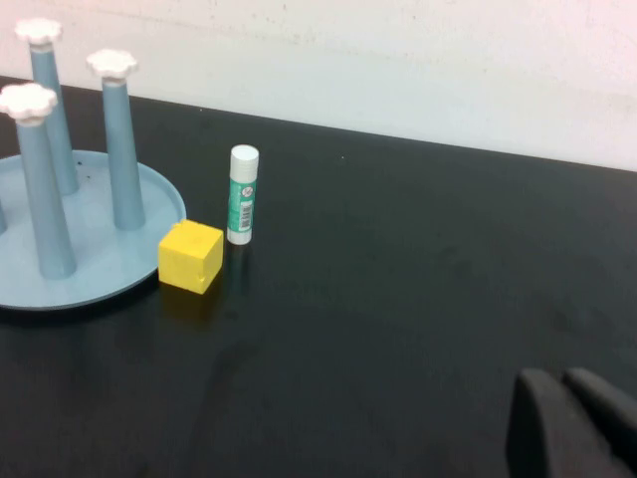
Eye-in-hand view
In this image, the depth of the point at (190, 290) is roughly 39.1 cm.
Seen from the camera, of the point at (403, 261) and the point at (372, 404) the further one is the point at (403, 261).
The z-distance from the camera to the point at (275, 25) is 52.4 cm.
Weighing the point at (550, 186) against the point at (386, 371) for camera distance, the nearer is the point at (386, 371).
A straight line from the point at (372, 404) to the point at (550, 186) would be 31.5 cm long.
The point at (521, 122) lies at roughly 57.8 cm from the camera.
